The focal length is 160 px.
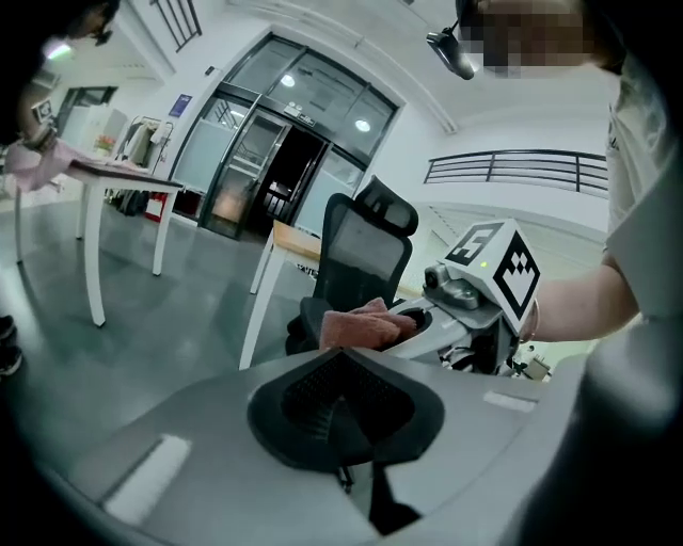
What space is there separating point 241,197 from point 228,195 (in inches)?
9.42

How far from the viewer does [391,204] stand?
0.657 metres

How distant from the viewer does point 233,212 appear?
2.508 meters

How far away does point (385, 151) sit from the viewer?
9.382 ft

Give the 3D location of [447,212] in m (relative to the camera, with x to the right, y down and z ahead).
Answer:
(2.576, -1.410, 3.386)

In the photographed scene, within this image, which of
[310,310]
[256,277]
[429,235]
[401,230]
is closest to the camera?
[310,310]

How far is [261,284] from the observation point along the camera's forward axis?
60.8cm

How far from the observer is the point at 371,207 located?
2.041 feet

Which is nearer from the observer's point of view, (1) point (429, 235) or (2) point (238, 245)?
(2) point (238, 245)

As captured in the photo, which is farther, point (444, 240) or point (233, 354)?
point (444, 240)

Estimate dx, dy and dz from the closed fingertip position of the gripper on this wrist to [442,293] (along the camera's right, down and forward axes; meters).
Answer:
(0.090, -0.031, 0.031)

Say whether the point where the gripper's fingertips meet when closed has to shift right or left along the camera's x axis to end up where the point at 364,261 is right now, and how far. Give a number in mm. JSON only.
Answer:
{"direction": "right", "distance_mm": 88}

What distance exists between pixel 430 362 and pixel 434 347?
12 mm

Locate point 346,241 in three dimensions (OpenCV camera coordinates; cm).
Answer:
(2.0, -11.1, 60.2)

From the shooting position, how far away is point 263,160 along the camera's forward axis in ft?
7.807

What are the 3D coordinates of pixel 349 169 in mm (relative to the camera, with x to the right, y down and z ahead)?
(174, -2116, 3031)

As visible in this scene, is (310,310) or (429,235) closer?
(310,310)

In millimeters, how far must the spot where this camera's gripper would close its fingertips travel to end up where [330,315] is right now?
42

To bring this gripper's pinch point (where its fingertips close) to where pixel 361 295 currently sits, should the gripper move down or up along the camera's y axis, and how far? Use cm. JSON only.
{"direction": "down", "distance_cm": 5.3}

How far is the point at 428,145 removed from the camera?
121.41 inches

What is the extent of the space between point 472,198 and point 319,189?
2.743 metres

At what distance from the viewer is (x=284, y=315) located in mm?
1405

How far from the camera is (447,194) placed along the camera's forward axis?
8.400ft

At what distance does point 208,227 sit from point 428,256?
527.2 centimetres

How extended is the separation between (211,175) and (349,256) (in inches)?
124.38

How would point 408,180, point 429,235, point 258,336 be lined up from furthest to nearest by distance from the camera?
point 429,235 → point 408,180 → point 258,336

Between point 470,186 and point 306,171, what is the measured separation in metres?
2.967
